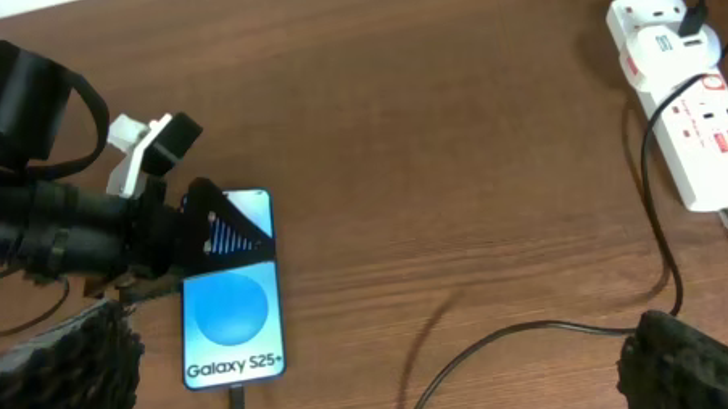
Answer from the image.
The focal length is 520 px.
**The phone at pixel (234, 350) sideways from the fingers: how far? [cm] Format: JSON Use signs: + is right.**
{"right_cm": -11.9}

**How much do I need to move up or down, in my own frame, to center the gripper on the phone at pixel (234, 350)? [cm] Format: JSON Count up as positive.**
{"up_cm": -24.5}

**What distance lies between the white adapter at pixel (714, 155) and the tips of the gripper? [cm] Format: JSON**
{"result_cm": 40.7}

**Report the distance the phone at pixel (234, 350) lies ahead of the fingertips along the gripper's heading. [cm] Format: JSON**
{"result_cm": 22.8}

